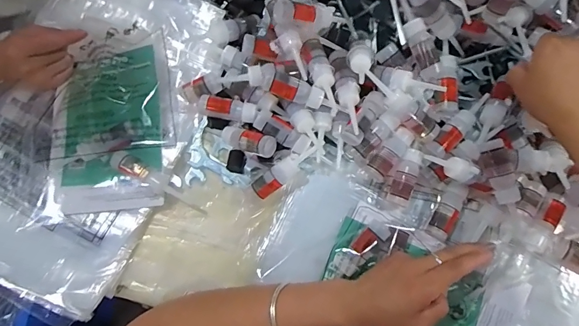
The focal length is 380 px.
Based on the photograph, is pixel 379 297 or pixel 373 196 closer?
pixel 379 297

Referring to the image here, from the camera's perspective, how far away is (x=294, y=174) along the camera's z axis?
0.458 metres

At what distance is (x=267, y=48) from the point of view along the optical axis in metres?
0.462

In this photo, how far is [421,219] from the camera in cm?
46.8

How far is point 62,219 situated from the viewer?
467 mm

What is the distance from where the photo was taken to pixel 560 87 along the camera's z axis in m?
0.355

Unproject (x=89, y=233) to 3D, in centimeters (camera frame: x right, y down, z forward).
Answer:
(-24.0, 8.4, 46.0)

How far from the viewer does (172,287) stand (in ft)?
1.525

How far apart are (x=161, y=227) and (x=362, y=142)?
0.267 meters

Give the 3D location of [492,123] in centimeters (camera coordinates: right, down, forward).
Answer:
(24.0, -4.6, 45.3)

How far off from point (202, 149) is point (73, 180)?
0.164 metres

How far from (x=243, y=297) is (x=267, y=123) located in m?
0.197

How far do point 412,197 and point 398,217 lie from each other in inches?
1.25

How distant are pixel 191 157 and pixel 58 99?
18.8cm

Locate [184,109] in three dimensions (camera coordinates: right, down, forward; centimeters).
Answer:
(-13.0, -6.6, 47.2)

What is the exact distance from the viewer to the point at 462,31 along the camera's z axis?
1.545 ft

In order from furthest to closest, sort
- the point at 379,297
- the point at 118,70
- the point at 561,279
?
the point at 118,70 > the point at 561,279 > the point at 379,297

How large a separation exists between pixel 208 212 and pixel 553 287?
40.6 cm

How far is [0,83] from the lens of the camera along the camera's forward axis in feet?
1.772

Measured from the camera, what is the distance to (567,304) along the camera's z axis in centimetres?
41.7

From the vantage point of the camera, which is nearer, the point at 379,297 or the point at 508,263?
the point at 379,297

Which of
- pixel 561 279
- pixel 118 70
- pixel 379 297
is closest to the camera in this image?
pixel 379 297

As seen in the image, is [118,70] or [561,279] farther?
[118,70]
